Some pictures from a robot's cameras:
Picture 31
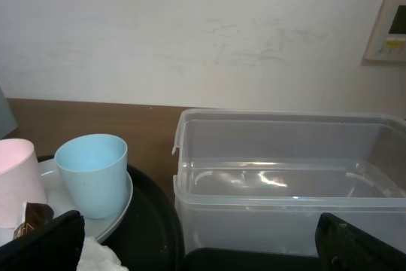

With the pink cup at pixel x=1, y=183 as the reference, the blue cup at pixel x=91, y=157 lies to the right in the picture.
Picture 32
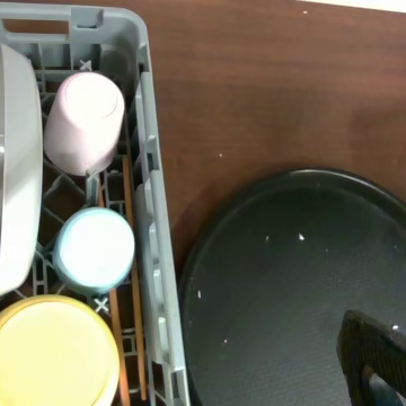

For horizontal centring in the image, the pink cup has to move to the right.
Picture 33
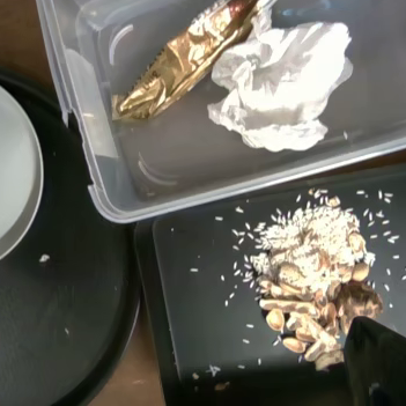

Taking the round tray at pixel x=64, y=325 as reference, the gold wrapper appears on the right side in the photo.
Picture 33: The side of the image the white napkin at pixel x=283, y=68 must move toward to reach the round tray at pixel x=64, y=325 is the left.
